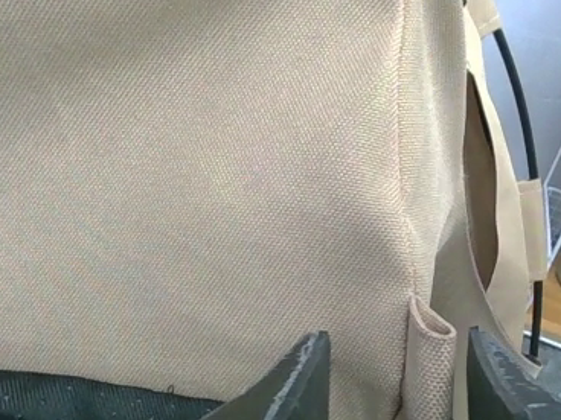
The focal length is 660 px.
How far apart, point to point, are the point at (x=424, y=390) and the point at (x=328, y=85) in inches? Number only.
2.9

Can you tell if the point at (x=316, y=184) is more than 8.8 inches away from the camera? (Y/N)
N

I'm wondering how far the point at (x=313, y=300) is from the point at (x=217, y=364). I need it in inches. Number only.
1.3

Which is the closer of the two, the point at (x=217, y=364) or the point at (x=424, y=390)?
point at (x=424, y=390)

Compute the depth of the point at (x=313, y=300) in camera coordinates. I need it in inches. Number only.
6.2

